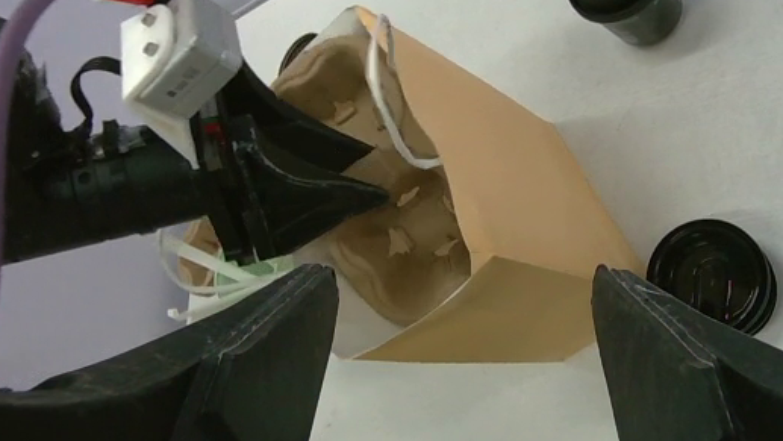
Q1. How far should the hand move laterally to line up with the black lid seen at (708, 264) in millimetres?
A1. right 184 mm

Q2. In gripper-forward terms, how far away is the black lid seen at (708, 264) from the tips in millimetres?
A2. approximately 153 mm

